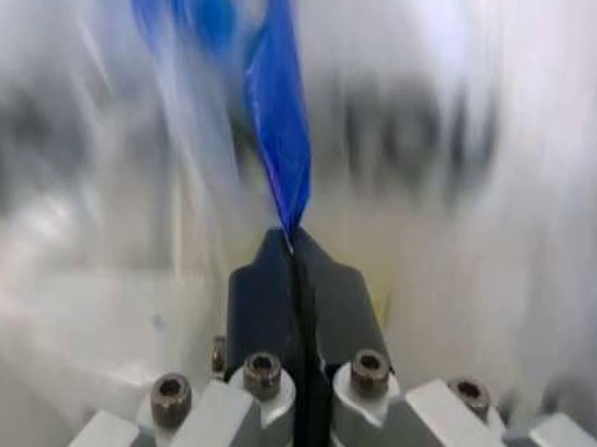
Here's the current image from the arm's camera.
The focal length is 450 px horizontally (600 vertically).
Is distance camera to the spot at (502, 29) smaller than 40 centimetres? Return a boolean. True
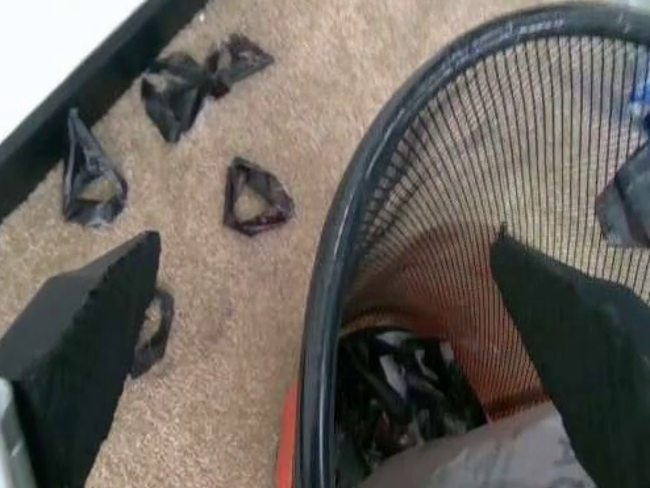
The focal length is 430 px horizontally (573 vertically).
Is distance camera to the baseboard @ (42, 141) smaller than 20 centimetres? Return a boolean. False
